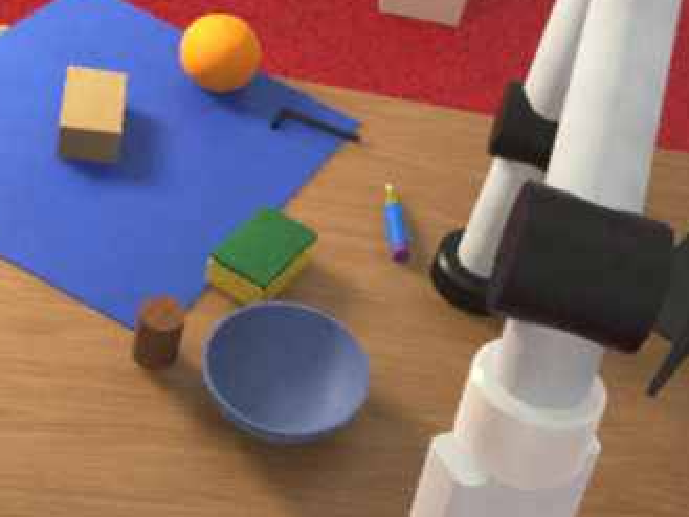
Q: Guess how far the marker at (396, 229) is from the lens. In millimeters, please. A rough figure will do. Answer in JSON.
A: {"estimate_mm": 1143}
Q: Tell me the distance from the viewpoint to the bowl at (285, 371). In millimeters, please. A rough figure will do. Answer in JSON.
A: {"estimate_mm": 1009}
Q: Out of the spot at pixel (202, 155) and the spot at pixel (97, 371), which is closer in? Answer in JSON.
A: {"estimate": "spot at pixel (97, 371)"}
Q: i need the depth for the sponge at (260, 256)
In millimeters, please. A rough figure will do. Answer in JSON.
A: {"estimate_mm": 1050}
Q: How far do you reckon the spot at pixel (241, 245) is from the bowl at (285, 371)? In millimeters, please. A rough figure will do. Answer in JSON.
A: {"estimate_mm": 120}
